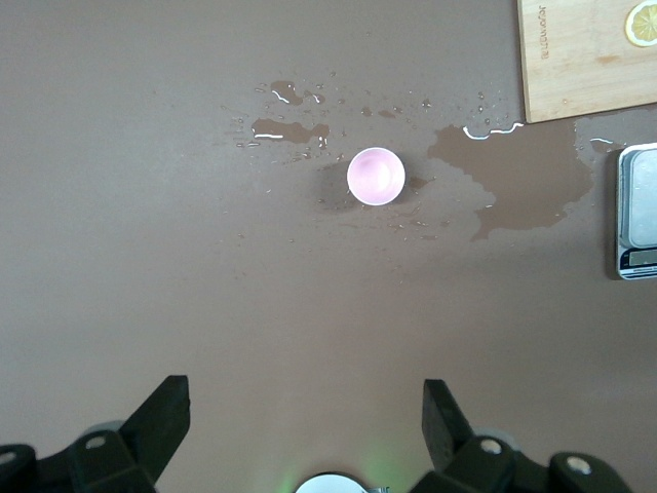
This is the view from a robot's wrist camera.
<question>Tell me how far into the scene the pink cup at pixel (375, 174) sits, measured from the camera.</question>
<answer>Maybe 57.4 cm.</answer>
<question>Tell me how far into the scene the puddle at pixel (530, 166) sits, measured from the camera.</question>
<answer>Maybe 60.5 cm.</answer>
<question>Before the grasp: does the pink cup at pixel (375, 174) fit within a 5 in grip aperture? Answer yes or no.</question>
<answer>yes</answer>
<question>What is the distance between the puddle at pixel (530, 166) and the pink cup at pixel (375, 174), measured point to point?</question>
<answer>I'd say 24.3 cm.</answer>
